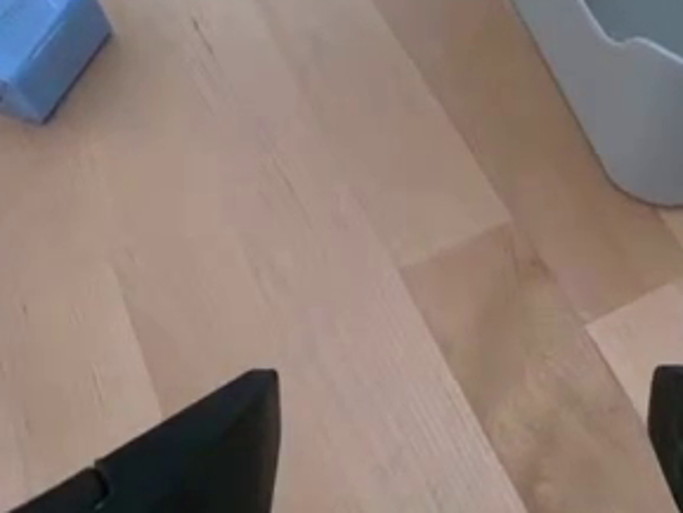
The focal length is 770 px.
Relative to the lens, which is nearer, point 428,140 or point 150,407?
point 150,407

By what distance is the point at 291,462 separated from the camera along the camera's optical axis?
9.77 inches

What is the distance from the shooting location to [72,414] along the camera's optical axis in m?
0.266

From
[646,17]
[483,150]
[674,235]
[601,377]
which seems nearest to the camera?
[601,377]

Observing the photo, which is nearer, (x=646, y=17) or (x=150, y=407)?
(x=150, y=407)

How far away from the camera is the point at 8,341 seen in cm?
28.3

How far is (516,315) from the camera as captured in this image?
0.857 feet

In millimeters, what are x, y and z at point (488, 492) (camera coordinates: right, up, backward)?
(46, -74, -235)

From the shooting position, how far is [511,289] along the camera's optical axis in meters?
0.266

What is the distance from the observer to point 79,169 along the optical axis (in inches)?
12.42

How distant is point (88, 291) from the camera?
288 mm

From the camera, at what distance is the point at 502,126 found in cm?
29.9

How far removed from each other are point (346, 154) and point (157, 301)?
0.090 m

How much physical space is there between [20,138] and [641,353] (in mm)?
256

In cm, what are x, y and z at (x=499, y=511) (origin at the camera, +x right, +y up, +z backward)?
(4.9, -7.9, -23.2)

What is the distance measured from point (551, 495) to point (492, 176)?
119 mm

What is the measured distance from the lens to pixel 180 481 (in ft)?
0.240

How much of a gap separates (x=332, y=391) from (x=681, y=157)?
0.138 meters

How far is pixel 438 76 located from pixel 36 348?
0.184m

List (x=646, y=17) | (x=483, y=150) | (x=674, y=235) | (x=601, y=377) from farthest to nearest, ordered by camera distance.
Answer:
1. (x=646, y=17)
2. (x=483, y=150)
3. (x=674, y=235)
4. (x=601, y=377)

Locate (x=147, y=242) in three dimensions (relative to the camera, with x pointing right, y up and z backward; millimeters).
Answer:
(-72, 5, -295)

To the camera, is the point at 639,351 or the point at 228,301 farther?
the point at 228,301

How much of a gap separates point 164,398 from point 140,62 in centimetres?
15.2
